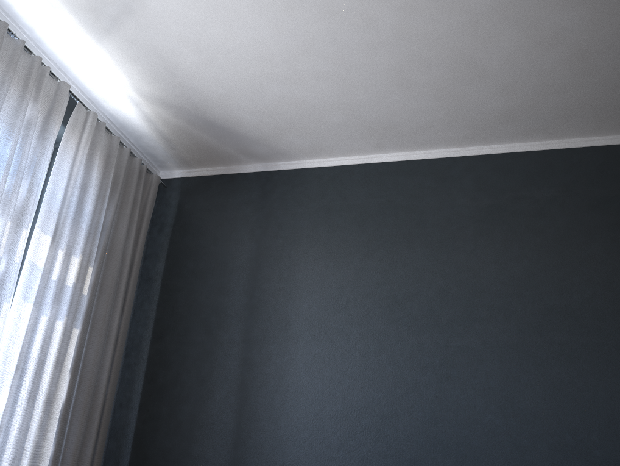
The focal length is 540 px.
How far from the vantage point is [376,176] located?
145 inches

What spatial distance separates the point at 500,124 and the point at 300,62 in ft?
4.30

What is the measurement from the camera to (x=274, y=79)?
10.2 feet

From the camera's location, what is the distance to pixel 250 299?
11.6 feet

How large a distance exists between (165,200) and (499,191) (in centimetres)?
236

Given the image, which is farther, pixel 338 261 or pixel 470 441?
pixel 338 261

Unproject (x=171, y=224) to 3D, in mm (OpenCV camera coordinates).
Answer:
(-1012, -64, 3946)

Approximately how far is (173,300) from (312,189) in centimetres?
122

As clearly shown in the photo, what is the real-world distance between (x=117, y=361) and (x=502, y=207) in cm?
253

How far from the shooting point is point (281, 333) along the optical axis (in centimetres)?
339

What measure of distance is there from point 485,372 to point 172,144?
2520 millimetres

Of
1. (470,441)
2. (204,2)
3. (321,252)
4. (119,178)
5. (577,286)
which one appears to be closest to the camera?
(204,2)

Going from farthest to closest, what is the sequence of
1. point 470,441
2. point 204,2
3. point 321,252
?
point 321,252
point 470,441
point 204,2

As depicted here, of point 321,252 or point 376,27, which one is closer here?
point 376,27

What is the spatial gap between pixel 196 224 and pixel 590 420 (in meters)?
2.73

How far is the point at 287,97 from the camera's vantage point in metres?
3.23

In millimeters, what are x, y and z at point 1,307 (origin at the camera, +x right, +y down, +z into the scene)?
(-1357, 326, 2372)

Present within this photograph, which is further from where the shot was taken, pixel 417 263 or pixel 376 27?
pixel 417 263

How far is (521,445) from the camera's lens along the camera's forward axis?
281cm

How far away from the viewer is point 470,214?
3.41m

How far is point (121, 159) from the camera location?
338 centimetres

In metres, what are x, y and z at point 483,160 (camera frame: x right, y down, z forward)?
(1.14, -0.47, 3.54)

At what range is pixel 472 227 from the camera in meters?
3.37
